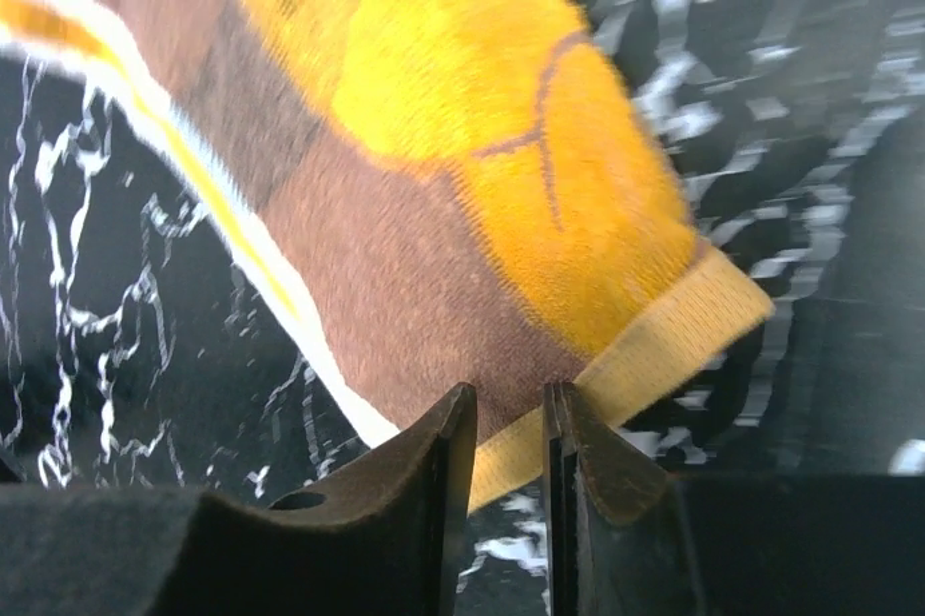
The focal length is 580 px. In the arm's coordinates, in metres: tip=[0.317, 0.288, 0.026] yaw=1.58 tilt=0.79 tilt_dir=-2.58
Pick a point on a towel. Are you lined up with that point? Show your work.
Towel: at (416, 154)
Going straight down, the gripper lands at: (515, 389)
Offset right in the image: about -0.026 m
Offset up in the image: about 0.060 m
Image right, in the arm's axes = (cos(yaw), sin(yaw)) = (cos(1.58), sin(1.58)) = (-0.009, 1.000)
Image up, in the arm's axes = (-sin(yaw), cos(yaw)) = (-1.000, -0.009)
Move = offset right * image right + offset up * image up = -0.026 * (-0.009, 1.000) + 0.060 * (-1.000, -0.009) = (-0.060, -0.027) m
New position = tip + move = (0.317, 0.288) + (-0.060, -0.027) = (0.257, 0.261) m
Distance to move = sqrt((-0.060)^2 + (-0.027)^2) = 0.066 m
Lined up (within 0.02 m)? 0.066 >= 0.02, so no
